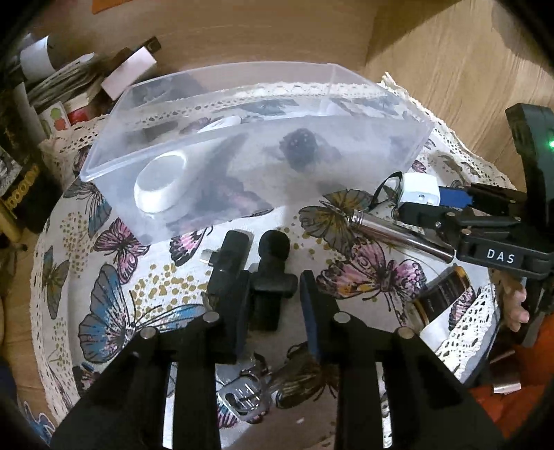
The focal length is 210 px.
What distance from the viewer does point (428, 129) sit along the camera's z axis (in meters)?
0.142

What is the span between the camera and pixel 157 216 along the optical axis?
0.114 meters

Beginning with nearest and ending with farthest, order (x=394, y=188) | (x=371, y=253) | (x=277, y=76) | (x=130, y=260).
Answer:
(x=130, y=260) → (x=371, y=253) → (x=394, y=188) → (x=277, y=76)

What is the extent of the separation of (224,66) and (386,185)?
20.9 centimetres

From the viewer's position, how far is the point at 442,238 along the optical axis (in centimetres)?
14.3

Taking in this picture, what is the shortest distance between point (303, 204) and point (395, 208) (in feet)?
0.293

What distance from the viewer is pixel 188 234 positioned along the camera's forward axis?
0.138m

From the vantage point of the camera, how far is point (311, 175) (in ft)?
0.465

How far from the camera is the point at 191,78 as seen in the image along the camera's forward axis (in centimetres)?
17.4

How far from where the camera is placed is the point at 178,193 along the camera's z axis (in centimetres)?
10.7

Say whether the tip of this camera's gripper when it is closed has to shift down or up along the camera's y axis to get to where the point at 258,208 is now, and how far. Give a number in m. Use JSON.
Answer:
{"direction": "up", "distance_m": 0.045}

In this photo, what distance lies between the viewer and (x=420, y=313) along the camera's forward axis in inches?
4.28

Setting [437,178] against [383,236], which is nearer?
[383,236]

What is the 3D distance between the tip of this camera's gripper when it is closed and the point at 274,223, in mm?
40

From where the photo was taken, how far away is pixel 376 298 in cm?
12.3

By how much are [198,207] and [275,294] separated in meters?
0.068

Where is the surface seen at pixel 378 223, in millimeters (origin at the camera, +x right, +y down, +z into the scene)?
(75, 0, 146)

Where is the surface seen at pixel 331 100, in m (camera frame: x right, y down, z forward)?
(0.075, -0.171, 0.253)

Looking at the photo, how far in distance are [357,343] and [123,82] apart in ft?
1.033

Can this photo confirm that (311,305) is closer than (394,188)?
Yes

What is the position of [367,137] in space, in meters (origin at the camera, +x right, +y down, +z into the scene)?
(0.062, -0.059, 0.127)

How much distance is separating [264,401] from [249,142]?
135 millimetres

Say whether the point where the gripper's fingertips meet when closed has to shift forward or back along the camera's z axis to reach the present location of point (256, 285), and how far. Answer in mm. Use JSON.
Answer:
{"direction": "back", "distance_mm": 22}

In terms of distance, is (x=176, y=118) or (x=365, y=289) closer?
(x=365, y=289)

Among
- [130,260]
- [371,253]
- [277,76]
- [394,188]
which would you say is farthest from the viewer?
[277,76]

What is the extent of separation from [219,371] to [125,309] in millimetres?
69

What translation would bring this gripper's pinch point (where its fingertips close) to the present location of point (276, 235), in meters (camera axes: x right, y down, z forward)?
(0.000, -0.027, 0.004)
